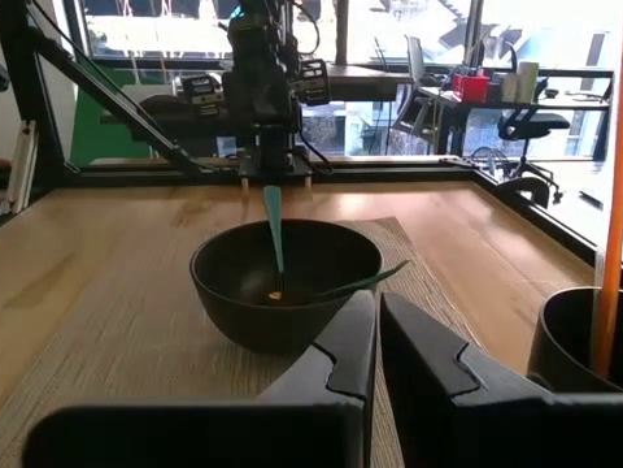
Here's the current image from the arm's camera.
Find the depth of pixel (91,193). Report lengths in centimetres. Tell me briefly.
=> It's roughly 67.7 cm from the lens.
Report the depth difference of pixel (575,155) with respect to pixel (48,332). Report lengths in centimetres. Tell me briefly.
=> That's about 353.7 cm.
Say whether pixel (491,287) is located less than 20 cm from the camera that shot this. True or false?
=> false
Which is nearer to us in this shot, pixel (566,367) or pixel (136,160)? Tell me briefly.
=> pixel (566,367)
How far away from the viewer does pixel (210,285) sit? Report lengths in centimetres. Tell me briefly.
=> 33.8 cm or so.
